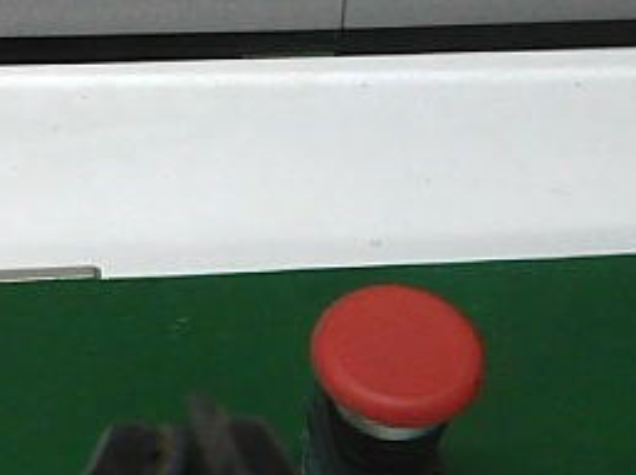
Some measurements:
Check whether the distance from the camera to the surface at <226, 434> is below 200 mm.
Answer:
Yes.
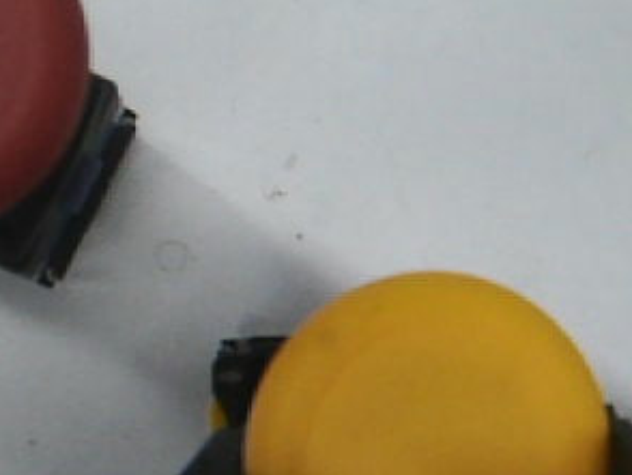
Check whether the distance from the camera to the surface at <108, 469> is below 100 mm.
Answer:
No.
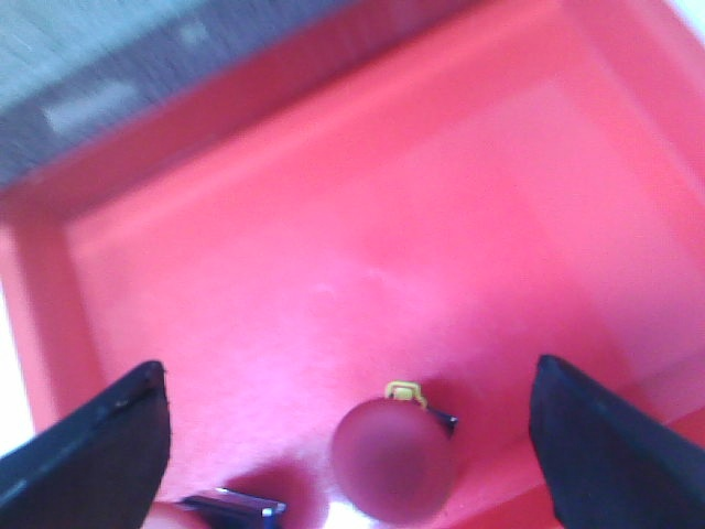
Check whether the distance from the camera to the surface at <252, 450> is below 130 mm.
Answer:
No.
